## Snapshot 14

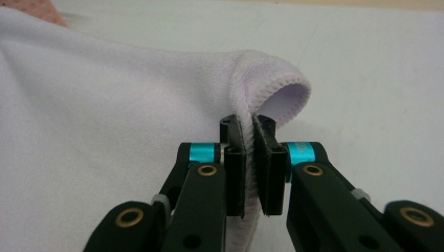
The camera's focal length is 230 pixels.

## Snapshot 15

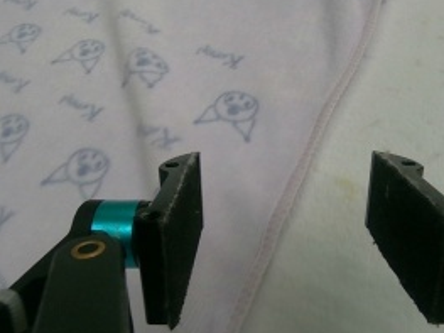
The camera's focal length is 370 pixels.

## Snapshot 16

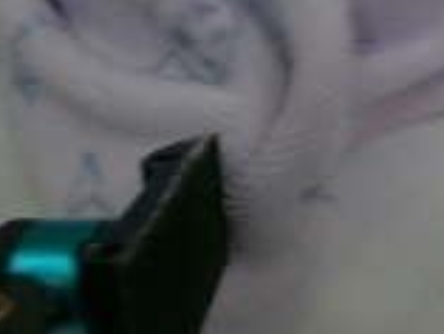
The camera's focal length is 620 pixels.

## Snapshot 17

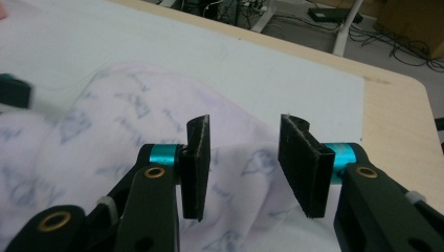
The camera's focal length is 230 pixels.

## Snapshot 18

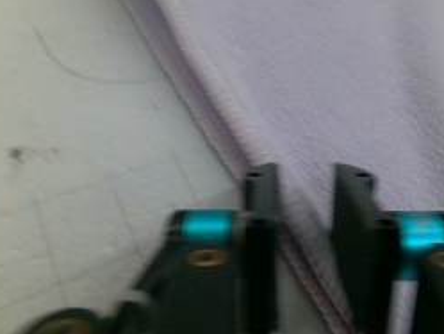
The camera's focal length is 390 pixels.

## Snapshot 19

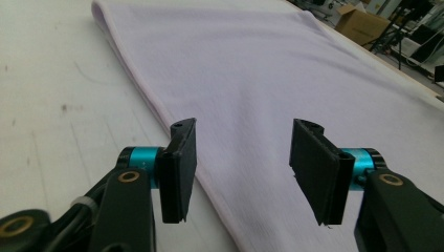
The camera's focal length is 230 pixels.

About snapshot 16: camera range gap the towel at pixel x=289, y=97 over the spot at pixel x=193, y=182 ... 2.3 cm
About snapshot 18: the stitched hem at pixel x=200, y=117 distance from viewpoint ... 13.2 cm
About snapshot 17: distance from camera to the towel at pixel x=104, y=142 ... 20.8 cm
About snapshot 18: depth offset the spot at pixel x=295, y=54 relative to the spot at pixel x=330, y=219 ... 5.3 cm
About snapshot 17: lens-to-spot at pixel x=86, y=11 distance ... 39.8 cm
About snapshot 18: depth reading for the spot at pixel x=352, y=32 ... 16.1 cm
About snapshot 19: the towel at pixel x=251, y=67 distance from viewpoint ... 26.4 cm
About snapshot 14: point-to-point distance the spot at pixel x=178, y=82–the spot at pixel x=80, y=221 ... 12.3 cm
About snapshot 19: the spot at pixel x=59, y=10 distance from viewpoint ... 23.6 cm
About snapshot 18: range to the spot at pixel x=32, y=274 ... 10.0 cm
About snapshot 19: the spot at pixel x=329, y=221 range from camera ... 7.5 cm
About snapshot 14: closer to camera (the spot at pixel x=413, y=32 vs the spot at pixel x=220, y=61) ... The spot at pixel x=220, y=61
